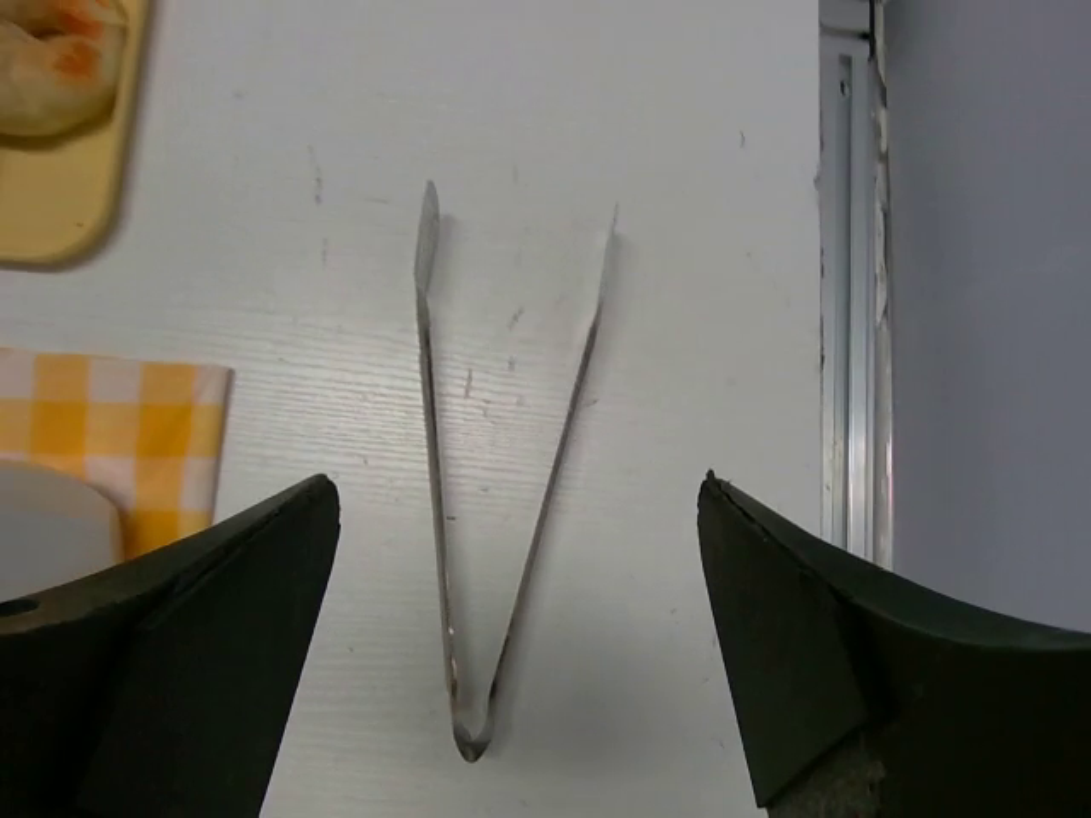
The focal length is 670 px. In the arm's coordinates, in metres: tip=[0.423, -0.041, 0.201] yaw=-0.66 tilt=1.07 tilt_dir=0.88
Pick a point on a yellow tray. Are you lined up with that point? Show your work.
Yellow tray: pixel (58, 183)
Going straight down, the gripper lands at: (509, 519)
Error right in the image ~ -0.237 m
Error up in the image ~ 0.169 m
Image right, in the arm's axes = (cos(yaw), sin(yaw)) = (cos(-0.66), sin(-0.66)) = (0.790, -0.613)
Image up, in the arm's axes = (-sin(yaw), cos(yaw)) = (0.613, 0.790)
Move = error right * image right + error up * image up = -0.237 * (0.790, -0.613) + 0.169 * (0.613, 0.790) = (-0.084, 0.279) m
Goal = tip + move = (0.423, -0.041) + (-0.084, 0.279) = (0.339, 0.238) m
Length of the move = sqrt((-0.084)**2 + 0.279**2) = 0.291 m
Lined up (within 0.02 m)? 0.291 >= 0.02, so no
